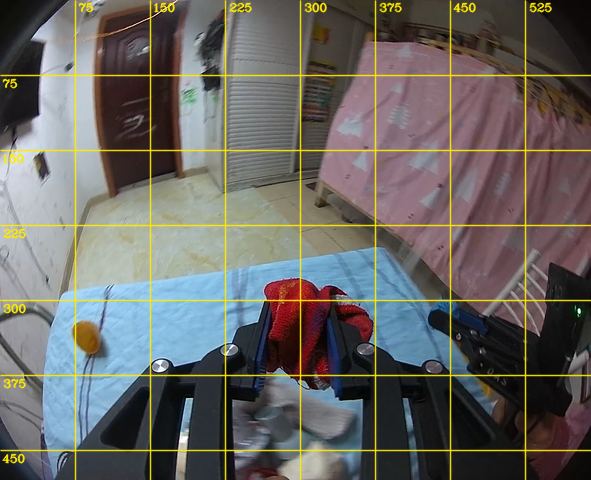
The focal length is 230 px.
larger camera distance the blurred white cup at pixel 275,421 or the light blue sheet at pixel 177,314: light blue sheet
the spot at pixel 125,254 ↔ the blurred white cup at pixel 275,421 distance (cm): 165
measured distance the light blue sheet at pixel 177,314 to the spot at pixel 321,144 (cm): 246
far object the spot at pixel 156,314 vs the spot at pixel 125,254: spot at pixel 125,254
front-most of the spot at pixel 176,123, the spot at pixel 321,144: spot at pixel 176,123
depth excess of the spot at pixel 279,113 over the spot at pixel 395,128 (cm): 57
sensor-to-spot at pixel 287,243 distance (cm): 157
